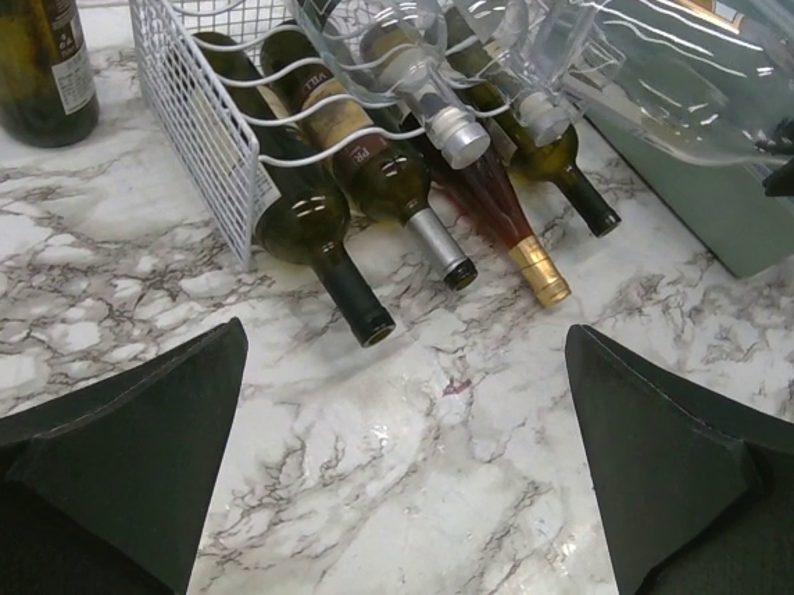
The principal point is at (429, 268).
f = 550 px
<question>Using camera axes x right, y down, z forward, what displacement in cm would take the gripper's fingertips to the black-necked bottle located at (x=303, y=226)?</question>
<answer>[-8.4, -4.9, 24.3]</answer>
